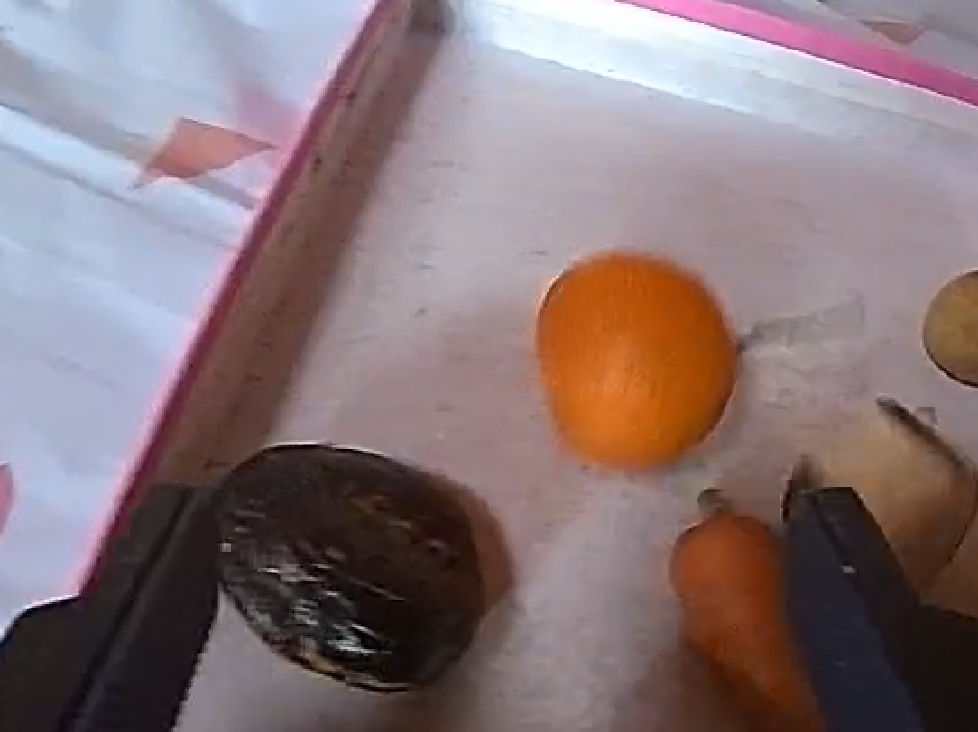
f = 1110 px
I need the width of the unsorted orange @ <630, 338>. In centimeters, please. About 3.6 centimeters
